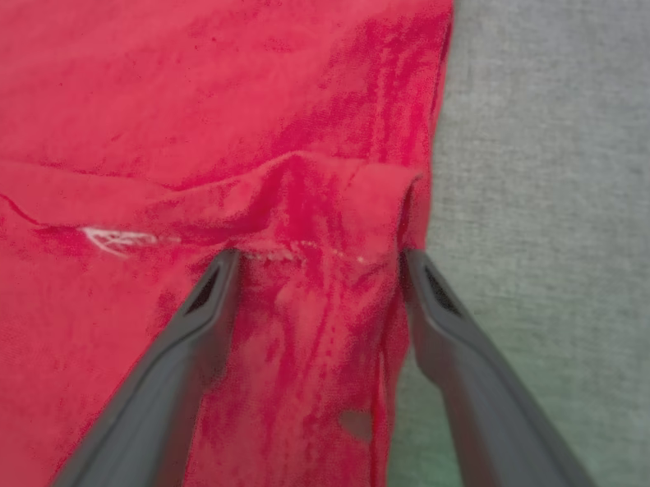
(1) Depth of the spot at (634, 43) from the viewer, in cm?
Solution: 12.3
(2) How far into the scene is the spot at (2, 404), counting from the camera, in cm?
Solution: 10.1
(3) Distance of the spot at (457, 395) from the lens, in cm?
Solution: 7.2
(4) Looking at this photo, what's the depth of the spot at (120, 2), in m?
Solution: 0.143
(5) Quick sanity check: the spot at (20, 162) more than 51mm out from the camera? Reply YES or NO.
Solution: YES.
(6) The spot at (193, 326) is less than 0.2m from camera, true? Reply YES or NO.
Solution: YES.
